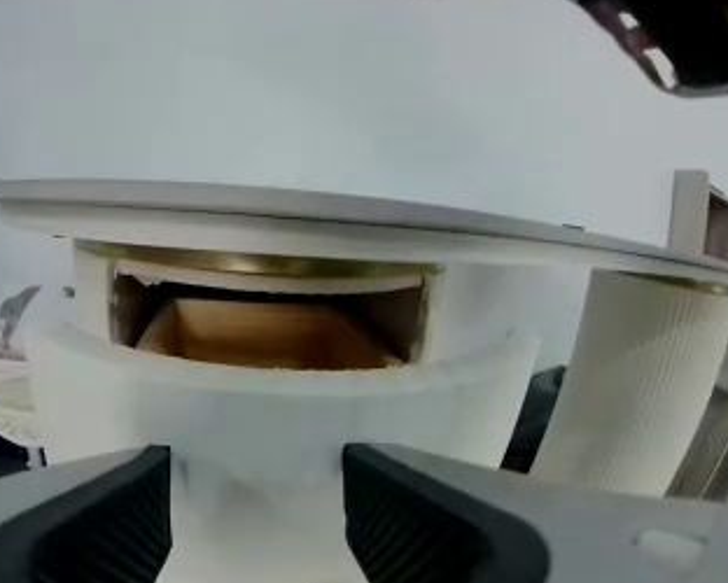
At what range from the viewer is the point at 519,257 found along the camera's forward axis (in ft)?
0.687

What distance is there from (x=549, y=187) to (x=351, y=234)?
95.1 centimetres

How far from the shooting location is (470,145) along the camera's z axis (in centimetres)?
81.6

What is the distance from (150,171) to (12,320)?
0.423 metres

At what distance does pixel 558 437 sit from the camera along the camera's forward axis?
0.701 metres

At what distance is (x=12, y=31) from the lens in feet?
1.382

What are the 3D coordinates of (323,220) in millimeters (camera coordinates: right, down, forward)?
(-15, -27, 131)

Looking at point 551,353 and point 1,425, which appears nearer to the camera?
point 1,425

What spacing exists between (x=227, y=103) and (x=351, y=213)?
0.677m

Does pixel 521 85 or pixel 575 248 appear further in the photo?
pixel 521 85

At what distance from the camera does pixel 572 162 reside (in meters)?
0.924

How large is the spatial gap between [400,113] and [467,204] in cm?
26.3

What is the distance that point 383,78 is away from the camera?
72.1 centimetres

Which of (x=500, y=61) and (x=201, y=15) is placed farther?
(x=500, y=61)

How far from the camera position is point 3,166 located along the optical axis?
0.494 meters

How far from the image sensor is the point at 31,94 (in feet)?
1.580

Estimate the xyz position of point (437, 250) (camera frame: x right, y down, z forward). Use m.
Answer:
(0.035, -0.019, 0.171)
